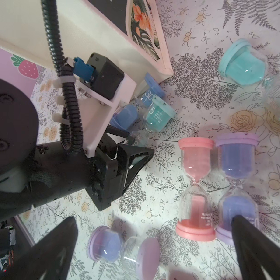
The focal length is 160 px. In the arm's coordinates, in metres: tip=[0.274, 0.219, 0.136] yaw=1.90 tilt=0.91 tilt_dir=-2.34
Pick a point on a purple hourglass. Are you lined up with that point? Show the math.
Purple hourglass: at (235, 181)
Spot straight below the gripper: (197, 211)
Error right in the picture: about 0.041 m
Error up in the picture: about 0.031 m
Picture right, in the arm's axes = (cos(yaw), sin(yaw)) = (cos(1.90), sin(1.90)) = (-0.323, 0.946)
Picture up, in the arm's axes = (-sin(yaw), cos(yaw)) = (-0.946, -0.323)
Move = error right * picture right + error up * picture up = 0.041 * (-0.323, 0.946) + 0.031 * (-0.946, -0.323) = (-0.043, 0.029) m
Goal = tip + move = (0.274, 0.219) + (-0.043, 0.029) = (0.231, 0.248) m
Distance to move = sqrt((-0.043)^2 + 0.029^2) = 0.052 m
Lined up (within 0.02 m)? 0.052 >= 0.02, so no
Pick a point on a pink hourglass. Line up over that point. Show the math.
Pink hourglass: at (195, 184)
Spot straight below the gripper: (197, 211)
Error right in the picture: about -0.001 m
Error up in the picture: about 0.028 m
Picture right, in the arm's axes = (cos(yaw), sin(yaw)) = (cos(1.90), sin(1.90)) = (-0.323, 0.946)
Picture up, in the arm's axes = (-sin(yaw), cos(yaw)) = (-0.946, -0.323)
Move = error right * picture right + error up * picture up = -0.001 * (-0.323, 0.946) + 0.028 * (-0.946, -0.323) = (-0.026, -0.010) m
Goal = tip + move = (0.274, 0.219) + (-0.026, -0.010) = (0.248, 0.209) m
Distance to move = sqrt((-0.026)^2 + (-0.010)^2) = 0.028 m
Lined up to begin with (within 0.02 m)? 0.028 >= 0.02, so no
